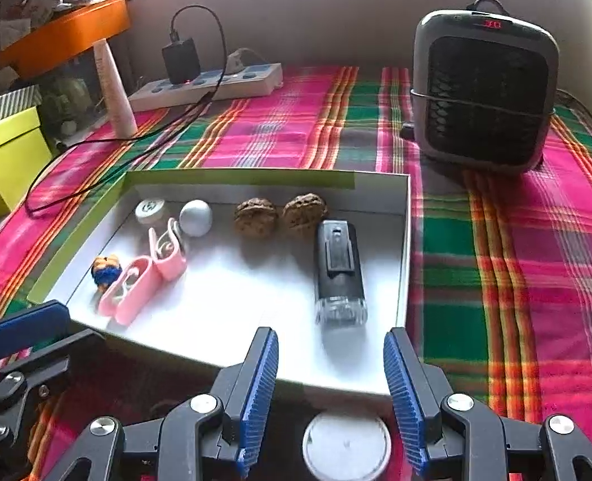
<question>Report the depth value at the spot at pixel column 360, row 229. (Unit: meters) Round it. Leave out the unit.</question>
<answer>0.23</answer>
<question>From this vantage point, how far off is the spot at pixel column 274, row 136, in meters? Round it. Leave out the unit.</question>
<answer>0.35</answer>
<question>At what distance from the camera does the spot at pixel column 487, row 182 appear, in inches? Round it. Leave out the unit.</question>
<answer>10</answer>
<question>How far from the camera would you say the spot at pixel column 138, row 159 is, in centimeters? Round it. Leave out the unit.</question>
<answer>37</answer>
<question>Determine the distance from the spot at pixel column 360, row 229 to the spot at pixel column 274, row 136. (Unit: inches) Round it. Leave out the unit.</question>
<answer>6</answer>
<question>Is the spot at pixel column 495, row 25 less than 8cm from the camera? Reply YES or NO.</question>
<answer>NO</answer>
